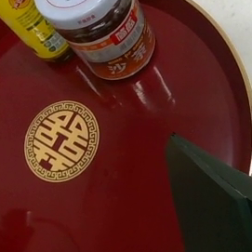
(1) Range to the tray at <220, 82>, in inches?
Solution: Roughly 10.9 in.
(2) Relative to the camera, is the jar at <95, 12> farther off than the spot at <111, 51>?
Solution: No.
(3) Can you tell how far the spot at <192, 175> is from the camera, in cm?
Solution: Roughly 11.8 cm.
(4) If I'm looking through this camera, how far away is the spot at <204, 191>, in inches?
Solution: Roughly 4.3 in.
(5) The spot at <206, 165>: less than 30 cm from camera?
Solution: Yes.
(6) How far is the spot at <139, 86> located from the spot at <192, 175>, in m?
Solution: Roughly 0.188 m.
